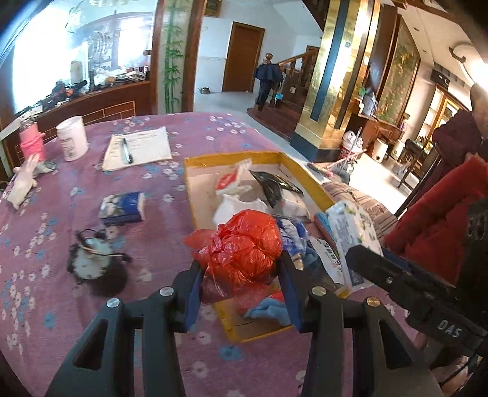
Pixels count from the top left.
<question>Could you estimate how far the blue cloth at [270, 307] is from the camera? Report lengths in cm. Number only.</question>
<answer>16.0</answer>
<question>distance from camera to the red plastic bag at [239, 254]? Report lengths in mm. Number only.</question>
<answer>97</answer>
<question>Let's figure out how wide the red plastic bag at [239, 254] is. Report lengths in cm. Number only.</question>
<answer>4.9</answer>
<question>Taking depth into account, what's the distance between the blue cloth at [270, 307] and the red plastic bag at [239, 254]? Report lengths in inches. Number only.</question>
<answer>4.0</answer>
